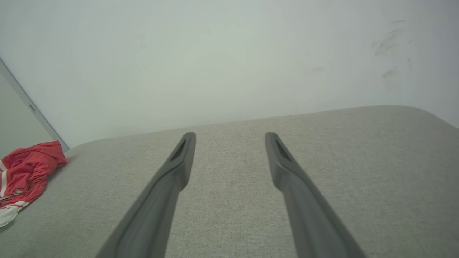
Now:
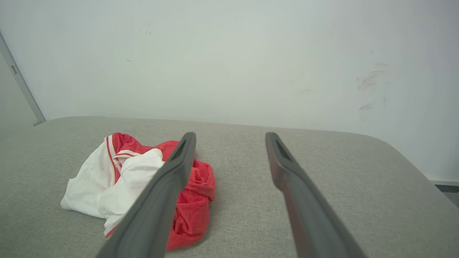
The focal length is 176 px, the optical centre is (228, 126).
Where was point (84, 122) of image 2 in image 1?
[100, 145]
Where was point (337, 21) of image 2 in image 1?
out of view
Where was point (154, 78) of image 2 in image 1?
[158, 89]
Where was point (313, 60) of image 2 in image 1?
[318, 34]
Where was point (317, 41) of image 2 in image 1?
[319, 13]
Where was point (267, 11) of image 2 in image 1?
out of view
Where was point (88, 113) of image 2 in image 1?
[105, 135]
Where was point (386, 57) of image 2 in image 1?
[401, 13]
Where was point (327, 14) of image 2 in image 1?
out of view
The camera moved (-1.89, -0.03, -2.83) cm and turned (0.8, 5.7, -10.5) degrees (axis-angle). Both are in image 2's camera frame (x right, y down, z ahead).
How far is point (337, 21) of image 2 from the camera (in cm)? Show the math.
Match in image 1: out of view, so can't triangulate
Depth by eye ≈ 49.5 cm
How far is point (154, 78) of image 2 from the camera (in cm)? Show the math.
Match in image 1: (158, 89)
Lens distortion: small
Without the rotation = (158, 89) rotated by (-0.8, -5.7, 10.5) degrees = (145, 76)
Parallax in x = 145 - 154 = -9 px, too small to triangulate
Depth by eye ≈ 66.6 cm
